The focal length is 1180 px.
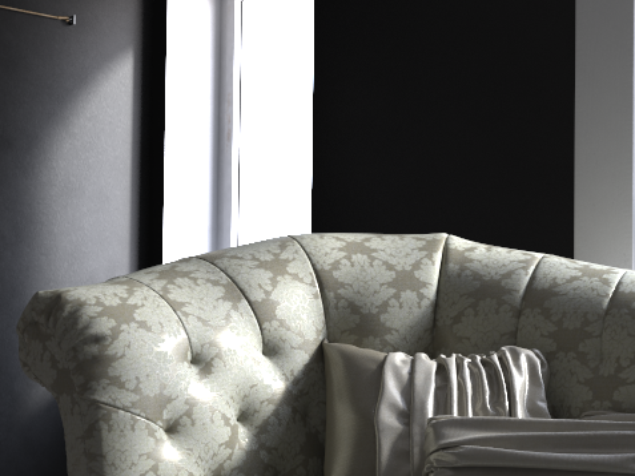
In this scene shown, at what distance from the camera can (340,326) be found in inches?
113

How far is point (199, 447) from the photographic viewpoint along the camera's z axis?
8.27ft

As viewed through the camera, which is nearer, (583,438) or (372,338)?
(583,438)

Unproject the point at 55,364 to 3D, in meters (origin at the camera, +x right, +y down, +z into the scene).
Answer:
(-0.56, 0.27, 2.49)

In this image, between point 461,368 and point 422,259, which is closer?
point 461,368

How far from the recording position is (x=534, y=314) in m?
2.83

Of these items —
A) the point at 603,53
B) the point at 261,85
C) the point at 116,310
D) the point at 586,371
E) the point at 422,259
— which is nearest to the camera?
the point at 116,310

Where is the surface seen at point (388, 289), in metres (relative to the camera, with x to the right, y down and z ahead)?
(0.17, 0.13, 2.91)

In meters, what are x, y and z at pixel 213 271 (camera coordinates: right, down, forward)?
(-0.25, 0.08, 2.80)

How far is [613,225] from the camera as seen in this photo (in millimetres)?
3349

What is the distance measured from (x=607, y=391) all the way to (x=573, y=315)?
0.68 ft

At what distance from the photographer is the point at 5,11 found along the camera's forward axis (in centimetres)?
448

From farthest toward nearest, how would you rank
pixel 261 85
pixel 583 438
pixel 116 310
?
pixel 261 85 > pixel 116 310 > pixel 583 438

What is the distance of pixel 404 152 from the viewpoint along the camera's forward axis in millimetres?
4050

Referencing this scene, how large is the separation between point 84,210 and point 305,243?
193 centimetres

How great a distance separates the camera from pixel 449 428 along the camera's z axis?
7.87 ft

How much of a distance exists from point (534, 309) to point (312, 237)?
0.58 metres

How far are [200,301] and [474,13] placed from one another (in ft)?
5.50

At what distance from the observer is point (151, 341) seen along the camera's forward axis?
99.0 inches

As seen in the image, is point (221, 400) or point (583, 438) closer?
point (583, 438)

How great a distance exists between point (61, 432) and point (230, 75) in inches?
66.6

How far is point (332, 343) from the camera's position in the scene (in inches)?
111

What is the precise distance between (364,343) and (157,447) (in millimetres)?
637
